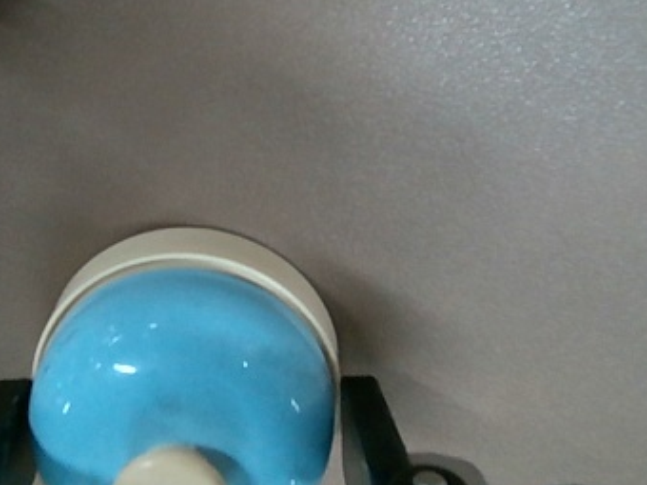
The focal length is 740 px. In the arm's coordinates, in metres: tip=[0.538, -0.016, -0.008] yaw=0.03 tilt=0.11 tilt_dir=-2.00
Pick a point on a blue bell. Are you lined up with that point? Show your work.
Blue bell: at (183, 413)
Spot straight below the gripper: (185, 407)
Error right in the picture ~ 0.004 m
Error up in the picture ~ 0.023 m
Picture right, in the arm's axes = (cos(yaw), sin(yaw)) = (cos(0.03), sin(0.03)) = (1.000, 0.030)
Picture up, in the arm's axes = (-sin(yaw), cos(yaw)) = (-0.030, 1.000)
Move = error right * picture right + error up * picture up = 0.004 * (1.000, 0.030) + 0.023 * (-0.030, 1.000) = (0.003, 0.023) m
Target = tip + move = (0.538, -0.016) + (0.003, 0.023) = (0.541, 0.007) m
Distance to move = sqrt(0.003**2 + 0.023**2) = 0.023 m
Lined up (within 0.02 m)? 0.023 >= 0.02, so no
